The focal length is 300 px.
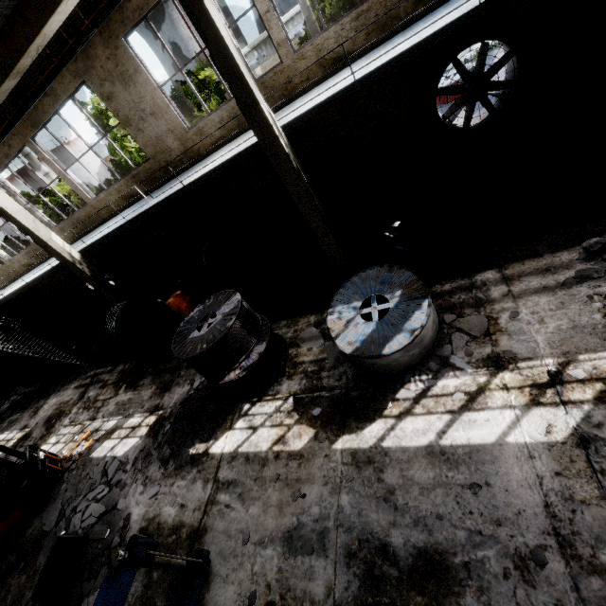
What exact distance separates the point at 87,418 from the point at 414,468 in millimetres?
11372

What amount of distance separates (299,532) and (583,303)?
5.99 metres

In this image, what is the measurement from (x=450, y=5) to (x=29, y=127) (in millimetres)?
13471

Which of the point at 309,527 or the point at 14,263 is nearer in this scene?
the point at 309,527

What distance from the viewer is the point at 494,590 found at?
3.45m

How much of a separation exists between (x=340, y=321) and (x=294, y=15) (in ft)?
167

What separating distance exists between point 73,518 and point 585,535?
990 centimetres

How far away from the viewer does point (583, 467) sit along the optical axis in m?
3.75

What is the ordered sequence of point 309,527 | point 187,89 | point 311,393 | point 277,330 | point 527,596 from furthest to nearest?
point 187,89
point 277,330
point 311,393
point 309,527
point 527,596

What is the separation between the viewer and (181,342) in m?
7.35

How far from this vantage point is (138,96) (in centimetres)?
942

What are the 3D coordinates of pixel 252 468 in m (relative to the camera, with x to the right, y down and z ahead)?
(-1.02, 3.33, 6.10)

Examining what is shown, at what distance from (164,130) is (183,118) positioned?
804 millimetres

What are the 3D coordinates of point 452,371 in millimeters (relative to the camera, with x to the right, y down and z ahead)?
(2644, 1217, 5371)

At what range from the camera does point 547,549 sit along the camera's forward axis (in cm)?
345

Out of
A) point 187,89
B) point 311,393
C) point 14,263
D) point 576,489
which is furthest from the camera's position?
point 187,89

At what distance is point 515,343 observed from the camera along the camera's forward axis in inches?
203

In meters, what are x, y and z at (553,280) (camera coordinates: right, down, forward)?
(4.60, -0.41, 5.56)

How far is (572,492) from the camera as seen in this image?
12.0 ft

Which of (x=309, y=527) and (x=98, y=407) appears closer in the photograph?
(x=309, y=527)

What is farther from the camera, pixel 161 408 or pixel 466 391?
pixel 161 408

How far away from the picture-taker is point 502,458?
4.20 metres

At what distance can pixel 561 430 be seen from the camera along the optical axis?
4.09 meters
